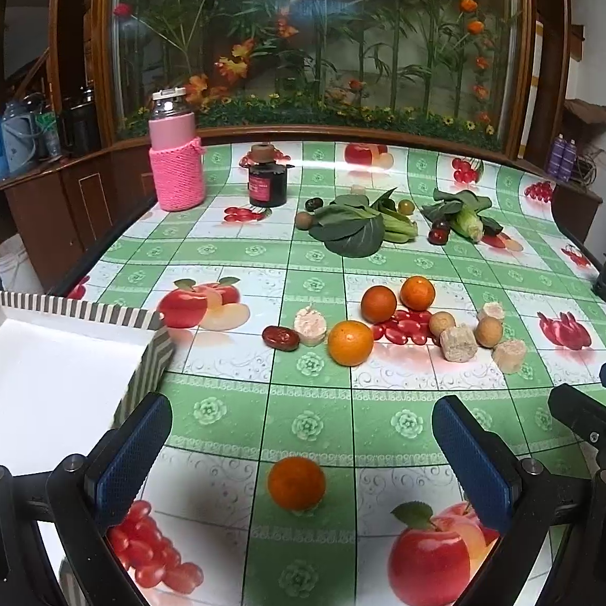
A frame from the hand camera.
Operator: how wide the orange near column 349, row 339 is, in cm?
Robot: 3.4cm
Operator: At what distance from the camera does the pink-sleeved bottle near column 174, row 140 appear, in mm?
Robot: 373mm
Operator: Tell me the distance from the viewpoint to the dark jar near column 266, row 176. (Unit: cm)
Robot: 41.8cm
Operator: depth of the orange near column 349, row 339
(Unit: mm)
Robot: 223mm
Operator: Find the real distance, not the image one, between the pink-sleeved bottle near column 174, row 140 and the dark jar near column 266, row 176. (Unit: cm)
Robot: 14.3cm
